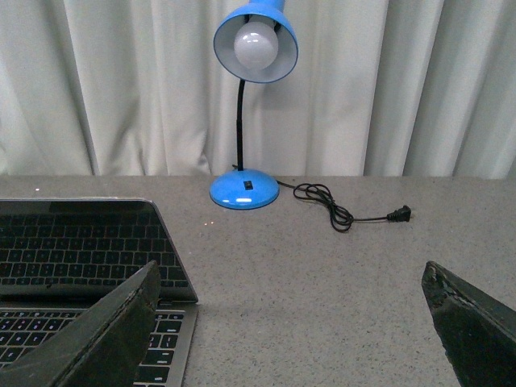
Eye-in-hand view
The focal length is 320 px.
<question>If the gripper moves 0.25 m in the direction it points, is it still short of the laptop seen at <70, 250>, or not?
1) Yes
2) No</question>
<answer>2) No</answer>
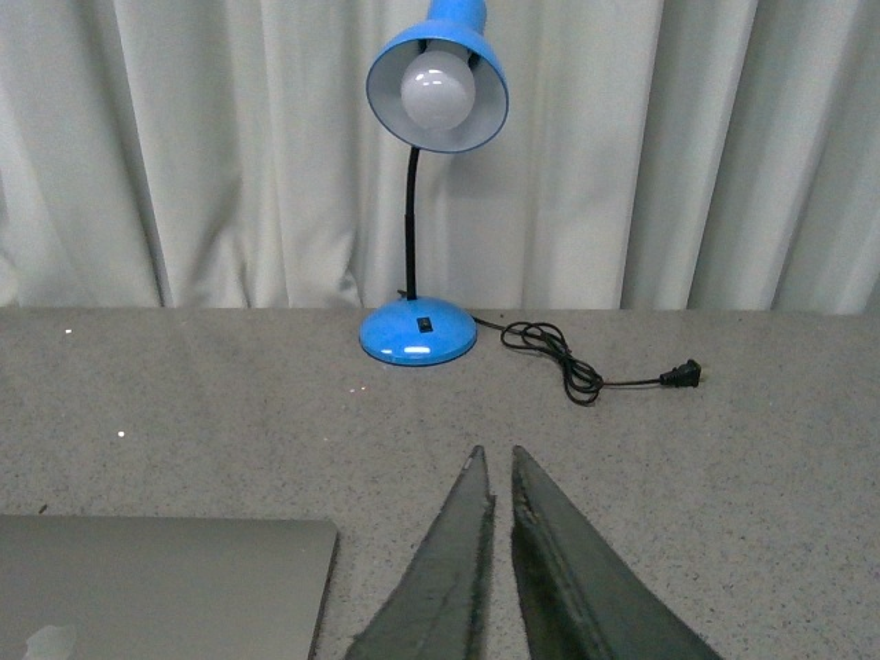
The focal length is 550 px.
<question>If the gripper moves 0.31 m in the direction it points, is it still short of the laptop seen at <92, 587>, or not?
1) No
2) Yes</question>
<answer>1) No</answer>
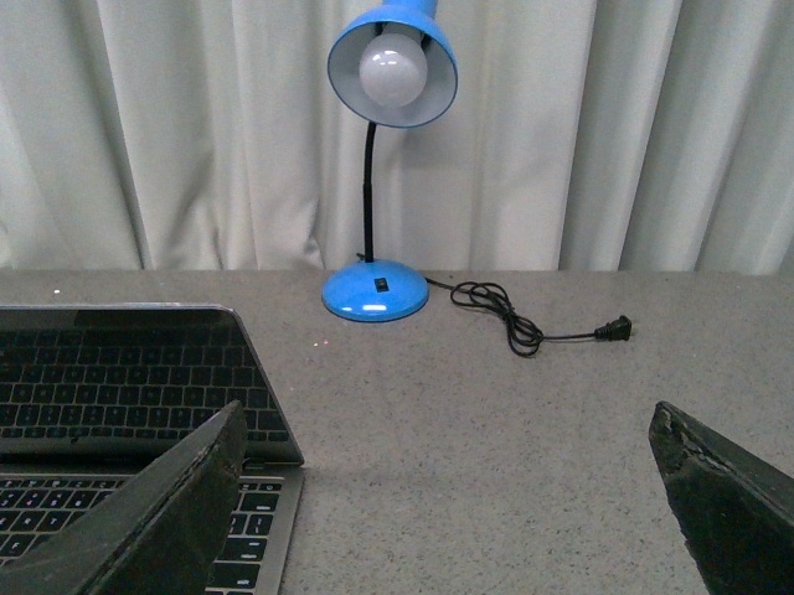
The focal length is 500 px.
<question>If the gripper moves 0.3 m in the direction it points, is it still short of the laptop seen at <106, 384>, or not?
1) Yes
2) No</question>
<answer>2) No</answer>
